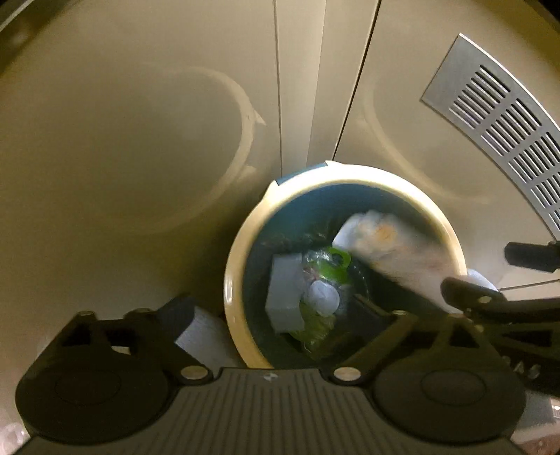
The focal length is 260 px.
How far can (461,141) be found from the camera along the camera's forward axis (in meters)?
0.19

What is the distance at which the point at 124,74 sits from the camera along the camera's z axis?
81 millimetres

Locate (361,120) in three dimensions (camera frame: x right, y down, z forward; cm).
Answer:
(10.2, -13.1, 26.8)

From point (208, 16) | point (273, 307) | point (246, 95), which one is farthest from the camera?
point (273, 307)

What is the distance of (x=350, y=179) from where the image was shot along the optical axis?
0.29 m

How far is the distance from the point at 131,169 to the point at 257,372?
121mm

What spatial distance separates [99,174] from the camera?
105 mm

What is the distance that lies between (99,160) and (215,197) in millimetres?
144

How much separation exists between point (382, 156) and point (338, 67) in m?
0.13

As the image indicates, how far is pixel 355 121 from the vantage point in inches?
10.86

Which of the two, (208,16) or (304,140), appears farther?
(304,140)

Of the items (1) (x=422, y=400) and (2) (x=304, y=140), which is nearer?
(1) (x=422, y=400)

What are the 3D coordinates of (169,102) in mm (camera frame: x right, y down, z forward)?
(-55, -70, 117)

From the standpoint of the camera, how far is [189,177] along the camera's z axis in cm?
18.3

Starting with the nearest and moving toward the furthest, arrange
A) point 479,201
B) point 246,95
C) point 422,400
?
point 422,400
point 246,95
point 479,201

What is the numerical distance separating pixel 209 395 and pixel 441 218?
0.30 metres

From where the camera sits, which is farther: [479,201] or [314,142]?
[314,142]

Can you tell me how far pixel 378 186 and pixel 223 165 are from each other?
18.0 centimetres

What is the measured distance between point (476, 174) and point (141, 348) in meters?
0.30

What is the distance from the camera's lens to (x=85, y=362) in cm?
5.2

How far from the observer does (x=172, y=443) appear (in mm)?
35

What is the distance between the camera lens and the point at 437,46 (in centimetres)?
12.7

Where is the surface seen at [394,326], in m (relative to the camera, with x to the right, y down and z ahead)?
(0.045, 0.034, 0.084)
